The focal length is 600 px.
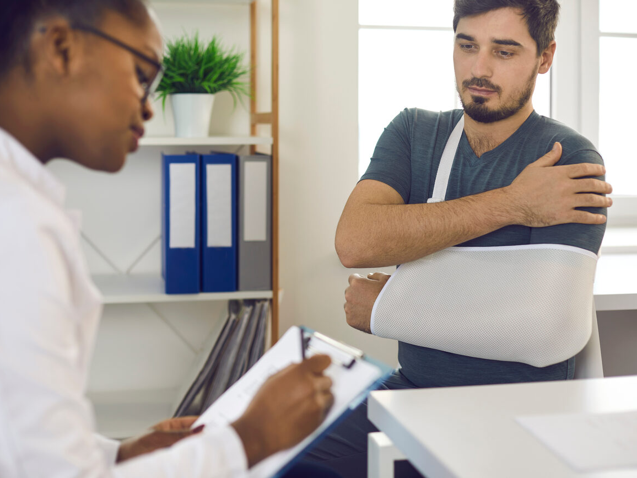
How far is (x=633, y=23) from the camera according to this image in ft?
6.81

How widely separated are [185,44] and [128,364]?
0.98 metres

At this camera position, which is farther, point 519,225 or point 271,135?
point 271,135

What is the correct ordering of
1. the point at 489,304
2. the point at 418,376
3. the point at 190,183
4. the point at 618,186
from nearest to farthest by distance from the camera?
the point at 489,304
the point at 418,376
the point at 190,183
the point at 618,186

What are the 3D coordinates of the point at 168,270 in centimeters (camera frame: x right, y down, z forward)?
(-39, 8, 155)

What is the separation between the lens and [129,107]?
1.90 ft

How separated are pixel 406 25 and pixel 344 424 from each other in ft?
4.39

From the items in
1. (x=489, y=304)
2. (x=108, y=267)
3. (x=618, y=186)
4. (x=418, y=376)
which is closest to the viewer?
(x=489, y=304)

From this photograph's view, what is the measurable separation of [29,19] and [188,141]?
1047 millimetres

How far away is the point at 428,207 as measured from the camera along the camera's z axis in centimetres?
116

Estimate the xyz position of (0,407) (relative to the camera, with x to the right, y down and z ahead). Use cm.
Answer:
(-23, 12, 43)

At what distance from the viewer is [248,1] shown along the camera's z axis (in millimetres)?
1715

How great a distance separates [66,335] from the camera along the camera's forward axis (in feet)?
1.52

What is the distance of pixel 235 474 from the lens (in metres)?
0.55

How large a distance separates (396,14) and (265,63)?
1.55 feet

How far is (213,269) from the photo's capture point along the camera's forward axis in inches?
62.3

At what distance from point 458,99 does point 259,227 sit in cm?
87

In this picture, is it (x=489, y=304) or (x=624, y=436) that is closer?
(x=624, y=436)

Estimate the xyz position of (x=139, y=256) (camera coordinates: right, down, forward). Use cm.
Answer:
(-55, 5, 183)

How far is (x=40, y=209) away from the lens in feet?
1.51

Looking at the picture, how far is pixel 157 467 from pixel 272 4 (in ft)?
4.50

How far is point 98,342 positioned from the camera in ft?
6.12

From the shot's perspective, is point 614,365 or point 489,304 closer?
point 489,304
